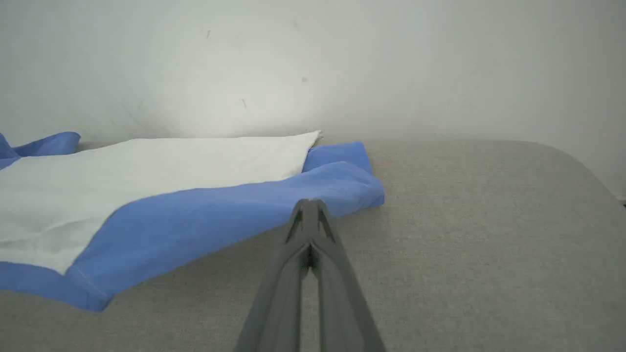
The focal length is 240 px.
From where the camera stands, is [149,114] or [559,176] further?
[149,114]

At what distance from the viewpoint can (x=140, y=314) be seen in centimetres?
21.0

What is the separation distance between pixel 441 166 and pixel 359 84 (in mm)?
202

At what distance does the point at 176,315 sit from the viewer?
209 mm

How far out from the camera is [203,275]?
9.21 inches

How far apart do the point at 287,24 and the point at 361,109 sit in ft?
0.661

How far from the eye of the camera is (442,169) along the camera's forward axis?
343 mm

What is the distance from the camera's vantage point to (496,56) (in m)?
0.383

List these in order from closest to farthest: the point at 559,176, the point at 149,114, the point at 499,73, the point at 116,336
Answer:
the point at 116,336 < the point at 559,176 < the point at 499,73 < the point at 149,114

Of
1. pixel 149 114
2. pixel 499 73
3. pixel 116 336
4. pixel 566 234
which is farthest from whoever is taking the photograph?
pixel 149 114

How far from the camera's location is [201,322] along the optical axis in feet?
0.674

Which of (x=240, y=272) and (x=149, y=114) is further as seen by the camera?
(x=149, y=114)

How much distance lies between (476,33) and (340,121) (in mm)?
263

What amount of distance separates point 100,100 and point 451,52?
2.221 feet

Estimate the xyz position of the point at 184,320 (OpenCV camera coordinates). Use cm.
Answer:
(-11.0, 12.6, 20.6)

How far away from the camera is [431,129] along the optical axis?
0.503m

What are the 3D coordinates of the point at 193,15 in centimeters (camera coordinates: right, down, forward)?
(-18.1, -24.6, 36.2)

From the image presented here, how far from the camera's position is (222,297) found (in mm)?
219

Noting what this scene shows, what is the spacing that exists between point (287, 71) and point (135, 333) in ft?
1.326

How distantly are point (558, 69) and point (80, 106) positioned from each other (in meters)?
0.928

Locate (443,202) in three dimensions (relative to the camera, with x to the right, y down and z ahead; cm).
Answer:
(16.3, 3.3, 29.7)

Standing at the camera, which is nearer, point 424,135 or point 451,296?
point 451,296

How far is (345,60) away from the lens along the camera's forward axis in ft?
1.326
